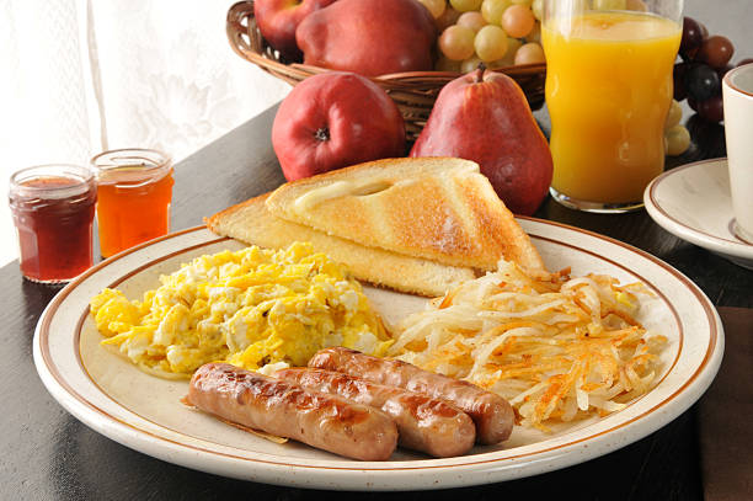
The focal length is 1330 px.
The estimated depth of the toasted bread slice at [412, 212] from the camera is 25.7 in.
The vector from the sausage link at [293, 412] to the surface at [655, 124] has a length of 12.4 in.
Of the glass jar of jam at [53, 220] and the sausage link at [293, 412], the more distant from the viewpoint is the glass jar of jam.
A string stretched from the glass jar of jam at [53, 220] to the scrambled egg at [243, 314] would measure 5.4 in.
The image puts the surface at [655, 124] at a depth of 27.5 in.
From where the picture was taken, the scrambled egg at [243, 314] is about 21.1 in away.
Along the camera's viewing axis, the surface at [161, 334] is 21.0 in out.
